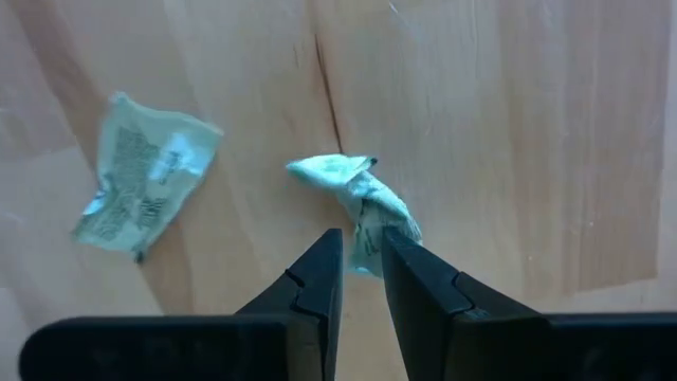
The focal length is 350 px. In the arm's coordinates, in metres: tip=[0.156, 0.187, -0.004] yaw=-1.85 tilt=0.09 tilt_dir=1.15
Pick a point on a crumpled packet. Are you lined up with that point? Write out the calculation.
Crumpled packet: pixel (360, 196)
Spot straight below the gripper: (369, 241)
Gap right in the image ≈ -0.003 m
Gap up in the image ≈ 0.016 m
Image right, in the arm's axes = (cos(yaw), sin(yaw)) = (cos(-1.85), sin(-1.85)) = (-0.276, -0.961)
Image up, in the arm's axes = (-sin(yaw), cos(yaw)) = (0.961, -0.276)
Move = gap right · image right + gap up · image up = -0.003 · (-0.276, -0.961) + 0.016 · (0.961, -0.276) = (0.016, -0.002) m
Goal = tip + move = (0.156, 0.187) + (0.016, -0.002) = (0.172, 0.185) m
Distance to move = √(0.016² + (-0.002)²) = 0.016 m
Lined up (within 0.02 m)? 0.016 < 0.02, so yes
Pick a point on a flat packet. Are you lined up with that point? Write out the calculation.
Flat packet: pixel (143, 191)
Spot straight below the gripper: (369, 241)
Gap right in the image ≈ -0.073 m
Gap up in the image ≈ 0.015 m
Image right, in the arm's axes = (cos(yaw), sin(yaw)) = (cos(-1.85), sin(-1.85)) = (-0.276, -0.961)
Image up, in the arm's axes = (-sin(yaw), cos(yaw)) = (0.961, -0.276)
Move = gap right · image right + gap up · image up = -0.073 · (-0.276, -0.961) + 0.015 · (0.961, -0.276) = (0.035, 0.066) m
Goal = tip + move = (0.156, 0.187) + (0.035, 0.066) = (0.191, 0.253) m
Distance to move = √(0.035² + 0.066²) = 0.075 m
Lined up (within 0.02 m)? 0.075 ≥ 0.02, so no
